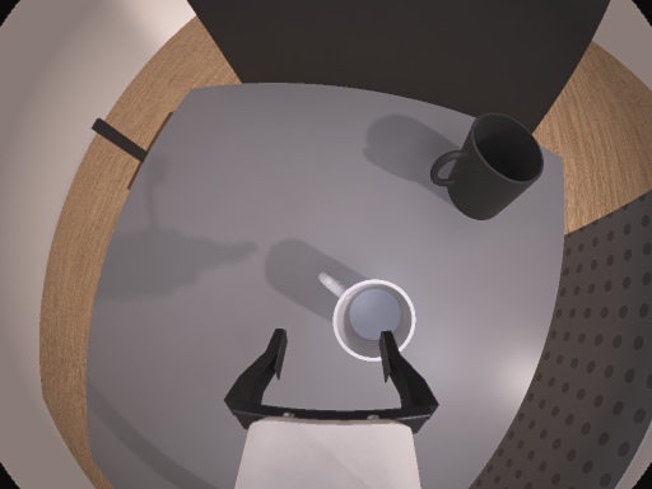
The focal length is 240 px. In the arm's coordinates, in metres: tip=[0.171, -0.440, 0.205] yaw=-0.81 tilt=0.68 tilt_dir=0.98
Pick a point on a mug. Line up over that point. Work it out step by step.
Mug: pixel (369, 316)
Going straight down, the gripper lands at: (355, 319)
Gap right in the picture ~ 0.018 m
Gap up in the picture ~ 0.004 m
Picture right, in the arm's axes = (cos(yaw), sin(yaw)) = (cos(-0.81), sin(-0.81)) = (0.689, -0.724)
Picture up, in the arm's axes = (-sin(yaw), cos(yaw)) = (0.724, 0.689)
Move = gap right * picture right + gap up * picture up = 0.018 * (0.689, -0.724) + 0.004 * (0.724, 0.689) = (0.015, -0.010) m
Target = tip + move = (0.171, -0.440) + (0.015, -0.010) = (0.186, -0.450) m
Length of the move = sqrt(0.015**2 + (-0.010)**2) = 0.018 m
Already lined up (within 0.02 m)? 0.018 < 0.02, so yes
